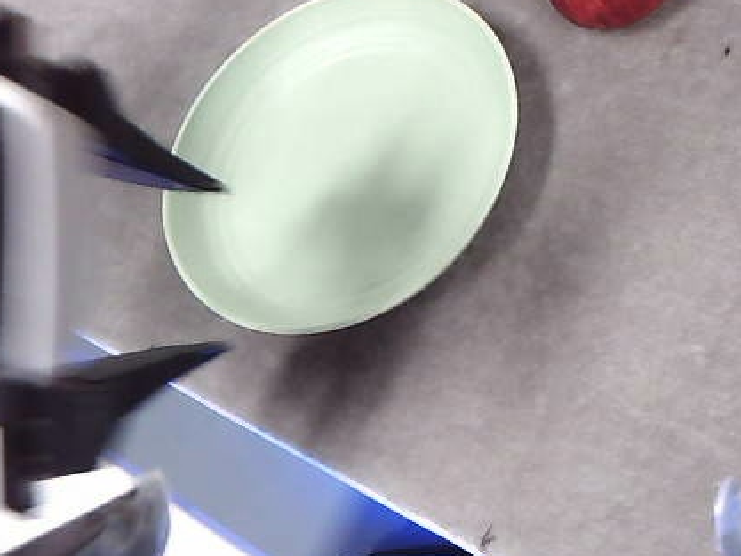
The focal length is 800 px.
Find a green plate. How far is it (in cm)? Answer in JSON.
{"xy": [354, 128], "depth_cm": 44.0}
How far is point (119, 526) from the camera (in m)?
0.110
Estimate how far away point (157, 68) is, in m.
0.514
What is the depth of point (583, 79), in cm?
39.9
